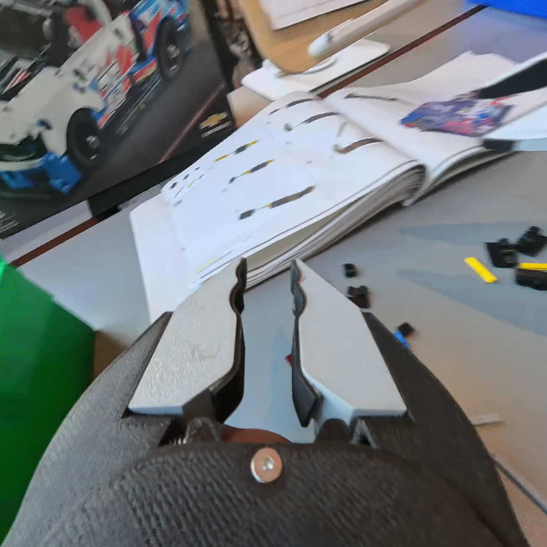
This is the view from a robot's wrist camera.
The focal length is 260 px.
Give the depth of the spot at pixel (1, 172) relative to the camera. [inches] 12.3
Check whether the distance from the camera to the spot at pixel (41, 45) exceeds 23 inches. no
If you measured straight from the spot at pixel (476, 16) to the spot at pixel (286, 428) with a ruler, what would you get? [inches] 27.8
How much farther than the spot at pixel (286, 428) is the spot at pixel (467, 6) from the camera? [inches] 13.4
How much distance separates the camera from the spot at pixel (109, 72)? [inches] 12.0
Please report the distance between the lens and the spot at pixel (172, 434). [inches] 2.3
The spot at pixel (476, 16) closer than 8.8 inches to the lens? no
